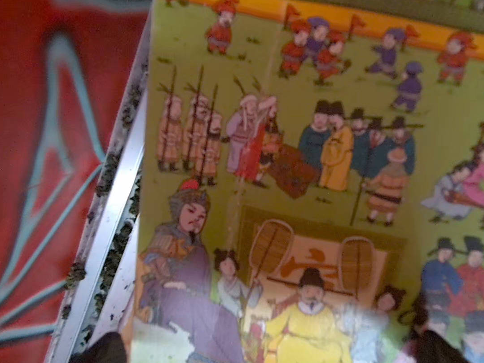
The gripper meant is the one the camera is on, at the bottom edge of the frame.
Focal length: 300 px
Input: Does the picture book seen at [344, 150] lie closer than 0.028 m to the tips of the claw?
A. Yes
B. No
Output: B
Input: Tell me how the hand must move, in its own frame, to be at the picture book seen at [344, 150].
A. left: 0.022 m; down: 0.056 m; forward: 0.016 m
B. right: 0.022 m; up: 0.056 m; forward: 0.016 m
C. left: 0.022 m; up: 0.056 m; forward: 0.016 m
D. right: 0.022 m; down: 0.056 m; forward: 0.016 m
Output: B
